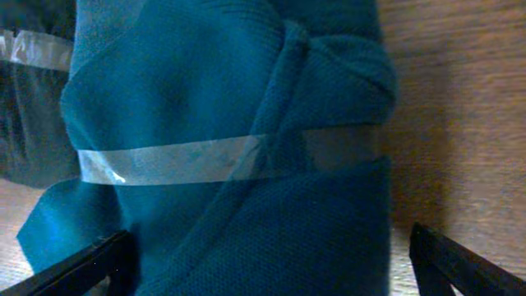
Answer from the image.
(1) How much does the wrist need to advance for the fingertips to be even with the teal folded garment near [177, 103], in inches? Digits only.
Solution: 0.7
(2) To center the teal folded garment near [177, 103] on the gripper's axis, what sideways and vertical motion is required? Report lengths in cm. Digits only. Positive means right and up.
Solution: -2.8, 4.7
